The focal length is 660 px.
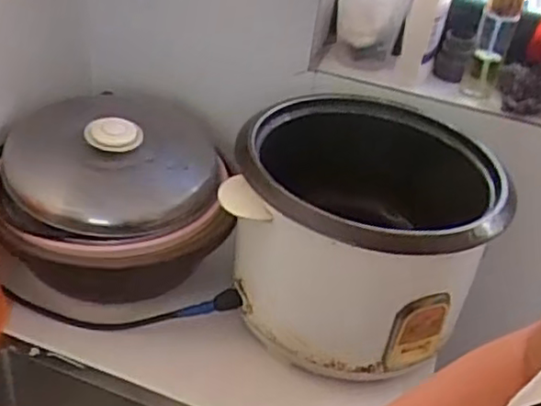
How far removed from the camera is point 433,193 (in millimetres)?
843

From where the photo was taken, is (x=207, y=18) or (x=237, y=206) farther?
(x=207, y=18)

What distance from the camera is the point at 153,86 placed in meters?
0.92

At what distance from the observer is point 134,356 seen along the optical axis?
2.524 feet

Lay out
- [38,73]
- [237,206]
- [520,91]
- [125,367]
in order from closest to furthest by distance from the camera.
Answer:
1. [237,206]
2. [125,367]
3. [520,91]
4. [38,73]

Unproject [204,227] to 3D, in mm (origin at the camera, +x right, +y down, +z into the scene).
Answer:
(-77, 28, 774)

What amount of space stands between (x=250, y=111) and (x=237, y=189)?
0.34 m

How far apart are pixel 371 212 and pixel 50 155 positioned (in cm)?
40.2

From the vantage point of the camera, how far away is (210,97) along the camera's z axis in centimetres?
95.9

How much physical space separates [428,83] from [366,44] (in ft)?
0.33

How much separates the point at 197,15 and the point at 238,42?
0.06 m

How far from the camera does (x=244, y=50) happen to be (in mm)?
891

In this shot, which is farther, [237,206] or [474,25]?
[474,25]

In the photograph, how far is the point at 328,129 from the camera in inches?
32.95

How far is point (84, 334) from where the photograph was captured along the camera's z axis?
2.600 feet

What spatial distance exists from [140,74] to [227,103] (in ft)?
0.45

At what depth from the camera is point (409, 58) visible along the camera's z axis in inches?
34.29

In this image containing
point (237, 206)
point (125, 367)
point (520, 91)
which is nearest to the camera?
point (237, 206)

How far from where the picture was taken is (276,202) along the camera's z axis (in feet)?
2.13

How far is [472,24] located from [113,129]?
499 mm

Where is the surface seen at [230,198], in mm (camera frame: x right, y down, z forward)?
(-42, -4, 688)

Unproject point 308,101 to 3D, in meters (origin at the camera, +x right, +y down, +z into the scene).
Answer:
(0.047, -0.128, 0.842)

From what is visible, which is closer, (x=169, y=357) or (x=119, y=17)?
(x=169, y=357)
